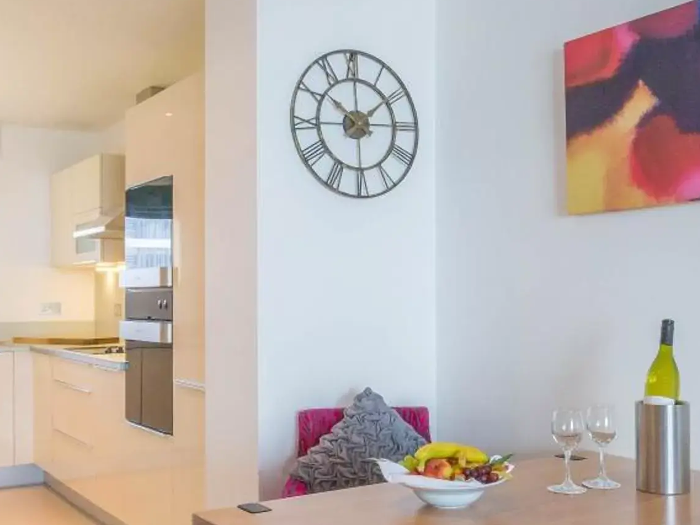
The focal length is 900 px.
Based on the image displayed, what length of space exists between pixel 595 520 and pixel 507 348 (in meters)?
1.17

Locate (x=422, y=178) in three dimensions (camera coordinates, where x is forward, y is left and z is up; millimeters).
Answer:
(3165, -257, 287)

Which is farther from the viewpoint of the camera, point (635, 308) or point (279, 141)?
point (279, 141)

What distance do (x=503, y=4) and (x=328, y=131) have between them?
0.69 m

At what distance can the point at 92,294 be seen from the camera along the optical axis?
639 cm

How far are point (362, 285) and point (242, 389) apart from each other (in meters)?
0.53

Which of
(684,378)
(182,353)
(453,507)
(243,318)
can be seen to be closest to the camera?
(453,507)

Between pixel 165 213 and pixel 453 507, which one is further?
pixel 165 213

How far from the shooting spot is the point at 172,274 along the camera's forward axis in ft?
11.8

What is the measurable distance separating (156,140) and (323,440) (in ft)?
5.79

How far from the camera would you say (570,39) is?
266cm

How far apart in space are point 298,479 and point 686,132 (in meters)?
1.40

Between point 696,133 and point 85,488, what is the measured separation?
375 cm

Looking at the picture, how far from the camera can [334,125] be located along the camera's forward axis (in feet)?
9.70

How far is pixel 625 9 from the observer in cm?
250

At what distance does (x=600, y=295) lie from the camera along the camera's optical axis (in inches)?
99.3

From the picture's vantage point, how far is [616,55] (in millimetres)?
2462

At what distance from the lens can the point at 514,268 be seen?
2840 mm

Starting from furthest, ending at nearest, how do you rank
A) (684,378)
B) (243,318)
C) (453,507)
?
(243,318)
(684,378)
(453,507)

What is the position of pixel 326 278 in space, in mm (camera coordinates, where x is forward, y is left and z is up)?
(2920, 72, -57)

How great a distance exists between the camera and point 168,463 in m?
3.65

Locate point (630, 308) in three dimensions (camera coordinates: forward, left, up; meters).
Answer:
(2.43, -0.77, -0.13)

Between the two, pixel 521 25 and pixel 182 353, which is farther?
pixel 182 353
